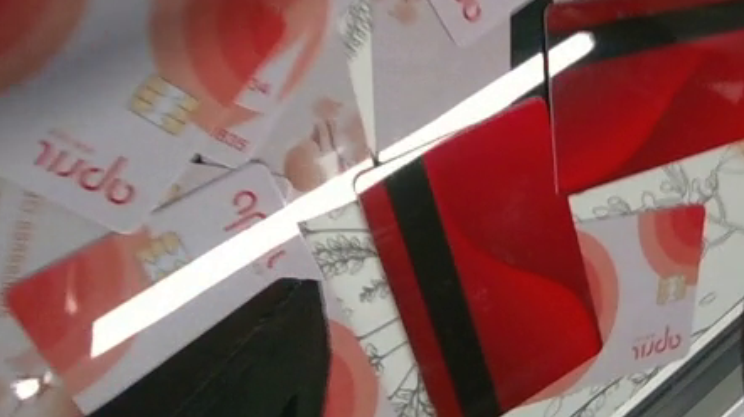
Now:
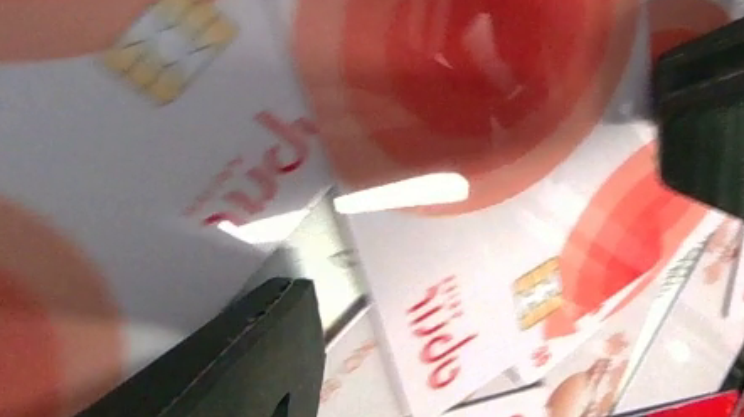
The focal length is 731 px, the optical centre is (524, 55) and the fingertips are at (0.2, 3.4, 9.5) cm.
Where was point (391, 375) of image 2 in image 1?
[65, 210]
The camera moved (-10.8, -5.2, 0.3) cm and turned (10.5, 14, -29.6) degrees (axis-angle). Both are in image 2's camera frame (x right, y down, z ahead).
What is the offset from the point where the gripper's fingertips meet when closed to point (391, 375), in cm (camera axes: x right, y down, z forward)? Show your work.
Same point in image 1: (65, 210)
Lens distortion: small
Corrected for the turn = (65, 210) rotated by (-10.5, -14, 29.6) degrees = (-312, 30)
Shift in x = -312 - 391 = -703 px
Pixels from centre = -312 - 524 = -836 px
Depth = (focal length × move right - pixels from centre × move ahead) / shift = (731 × (-10.8) - (-836) × 0.3) / (-703) = (-7894.8 - (-250.8)) / (-703) = -7644 / (-703) = 10.9 cm
Right of the camera = (x - centre x) × depth / focal length = (391 - 524) × 10.9 / 731 = -2.0 cm
Down from the camera = (y - centre y) × depth / focal length = (375 - 55) × 10.9 / 731 = 4.8 cm
Offset = (right, down, depth) - fingertips = (-2.0, 4.8, 10.9) - (0.2, 3.4, 9.5) = (-2.2, 1.4, 1.4) cm
Between the fingers? maybe
